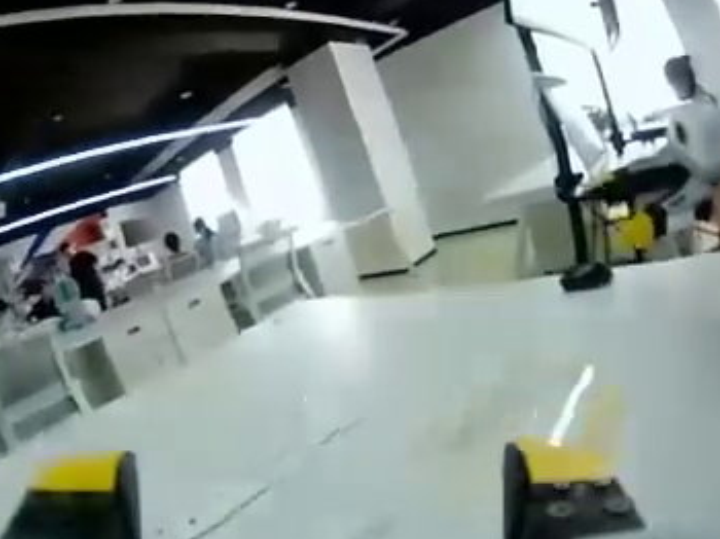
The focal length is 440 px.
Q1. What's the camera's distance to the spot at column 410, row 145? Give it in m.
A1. 5.43 metres.

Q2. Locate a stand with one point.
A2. column 585, row 276

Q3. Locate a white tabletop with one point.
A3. column 389, row 418

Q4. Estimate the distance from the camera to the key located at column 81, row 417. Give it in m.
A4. Not in this picture.

